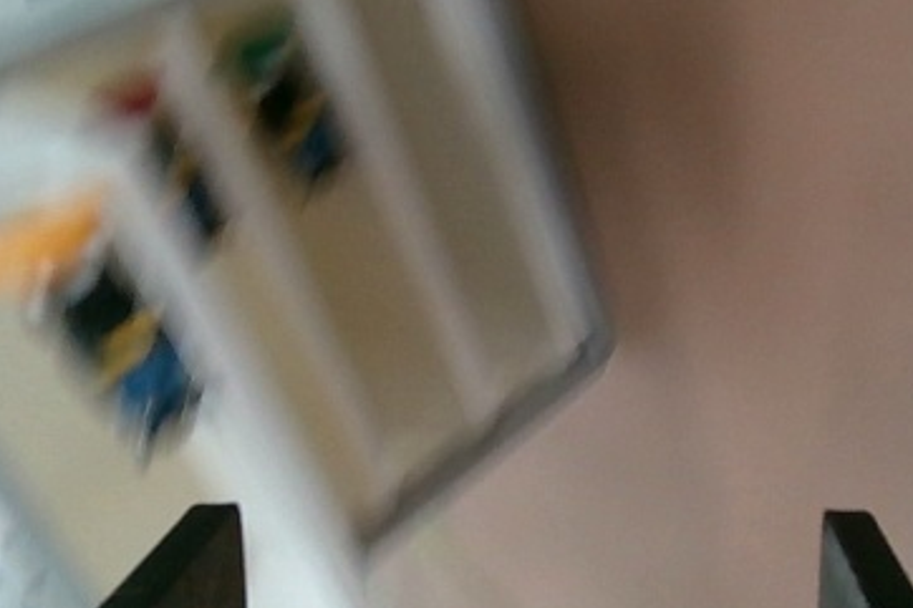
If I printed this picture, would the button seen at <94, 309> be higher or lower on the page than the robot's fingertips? higher
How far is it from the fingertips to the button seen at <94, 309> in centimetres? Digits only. 27.7
